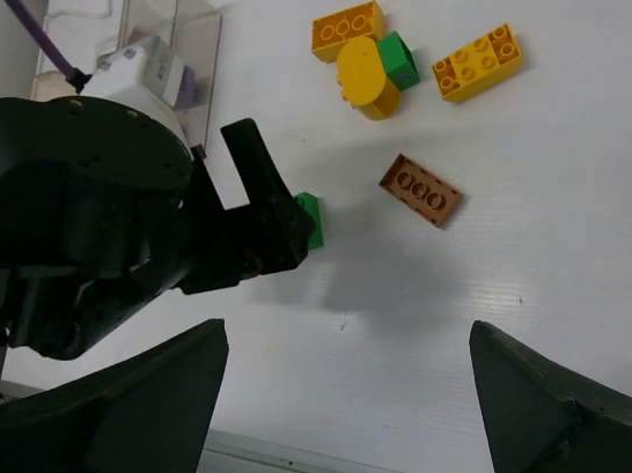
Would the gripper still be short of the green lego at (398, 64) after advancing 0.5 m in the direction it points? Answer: No.
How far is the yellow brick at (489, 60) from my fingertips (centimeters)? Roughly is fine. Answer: 27 cm away.
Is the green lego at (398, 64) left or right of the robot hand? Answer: From what I can see, right.
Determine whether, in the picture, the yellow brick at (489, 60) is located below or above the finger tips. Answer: The yellow brick at (489, 60) appears above the finger tips in the picture.
